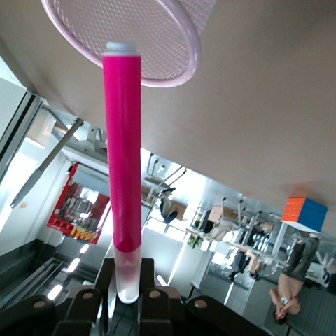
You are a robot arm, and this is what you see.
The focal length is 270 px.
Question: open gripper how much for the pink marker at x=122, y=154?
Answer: 13 mm

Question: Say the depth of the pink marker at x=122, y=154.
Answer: 103 mm

